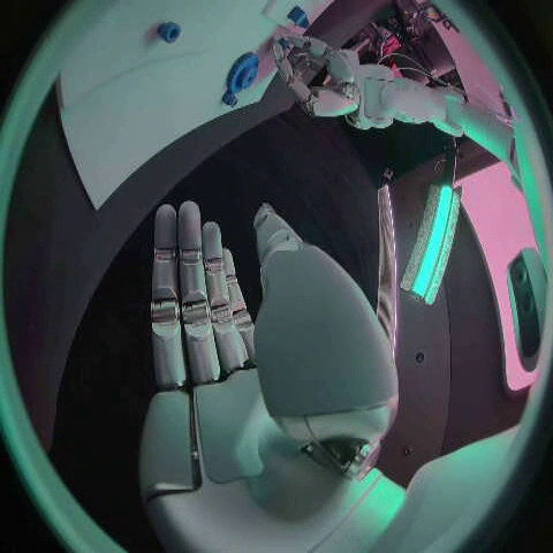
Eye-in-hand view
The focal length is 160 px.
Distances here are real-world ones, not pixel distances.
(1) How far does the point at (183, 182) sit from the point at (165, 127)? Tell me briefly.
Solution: Around 6.6 inches, point to point.
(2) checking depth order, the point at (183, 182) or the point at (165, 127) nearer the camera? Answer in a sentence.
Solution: The closer one is the point at (165, 127).
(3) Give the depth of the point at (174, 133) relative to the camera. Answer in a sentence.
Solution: The depth is 6.1 inches.
